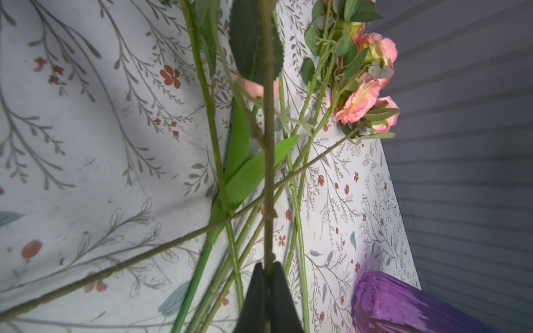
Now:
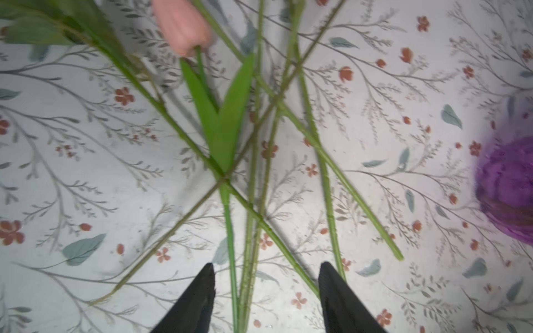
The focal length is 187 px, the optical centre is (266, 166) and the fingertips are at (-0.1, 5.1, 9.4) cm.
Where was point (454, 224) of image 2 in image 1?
[338, 321]
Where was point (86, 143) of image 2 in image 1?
[90, 85]
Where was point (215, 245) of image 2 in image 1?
[172, 288]
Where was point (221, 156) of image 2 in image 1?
[236, 194]
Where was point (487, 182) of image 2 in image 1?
[358, 294]
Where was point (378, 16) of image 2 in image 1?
[343, 158]
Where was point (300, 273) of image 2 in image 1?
out of view
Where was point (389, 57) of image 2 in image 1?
[340, 185]
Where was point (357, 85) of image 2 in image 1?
[323, 192]
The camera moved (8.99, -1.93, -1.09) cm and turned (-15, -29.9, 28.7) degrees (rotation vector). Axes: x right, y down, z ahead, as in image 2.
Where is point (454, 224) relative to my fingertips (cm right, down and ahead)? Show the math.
Same point in image 1: (338, 321)
Lens distortion: small
With the camera's turn undone = (338, 321) rotated by (15, 29.9, -28.7) degrees = (557, 216)
Shift in x = 557 - 454 = 103 px
Pixels from centre = 557 - 266 = 291 px
Depth = (focal length * move right - pixels from centre * move ahead) / shift = (187 * 8.99 - 291 * (-1.09)) / 103 = (1681.13 - (-317.19)) / 103 = 1998.32 / 103 = 19.4 cm
Right of the camera: about 19.5 cm
Down from the camera: about 5.6 cm
Offset = (right, down, depth) - fingertips = (19.5, 5.6, 19.4) - (-0.1, 5.1, 9.4) = (19.6, 0.5, 10.0) cm
Would closing now pinch that exact spot? no
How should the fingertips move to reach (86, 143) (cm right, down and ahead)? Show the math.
Same point in image 1: (90, 85)
Lens distortion: small
With the camera's turn undone = (90, 85) rotated by (15, 29.9, -28.7) degrees = (190, 113)
Shift in x = 190 - 86 = 104 px
Pixels from centre = 190 - 266 = -76 px
Depth = (focal length * move right - pixels from centre * move ahead) / shift = (187 * 8.99 - (-76) * (-1.09)) / 104 = (1681.13 - 82.84) / 104 = 1598.29 / 104 = 15.4 cm
Right of the camera = (x - centre x) * depth / focal length = (86 - 266) * 15.4 / 187 = -14.8 cm
Down from the camera = (y - centre y) * depth / focal length = (143 - 166) * 15.4 / 187 = -1.9 cm
Offset = (right, down, depth) - fingertips = (-14.8, -1.9, 15.4) - (-0.1, 5.1, 9.4) = (-14.7, -7.0, 6.0) cm
Would closing now pinch that exact spot? no
